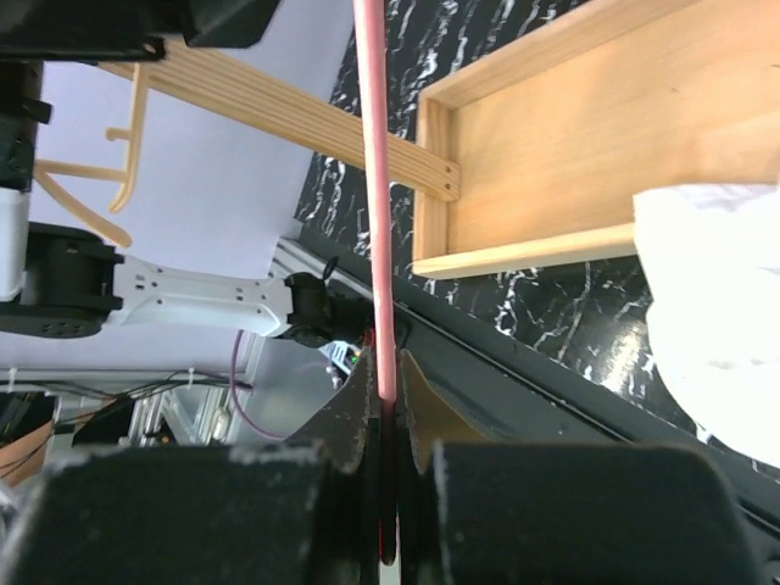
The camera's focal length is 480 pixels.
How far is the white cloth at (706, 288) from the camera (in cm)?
36.2
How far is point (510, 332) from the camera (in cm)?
52.6
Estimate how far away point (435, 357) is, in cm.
59.8
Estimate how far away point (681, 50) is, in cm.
42.2
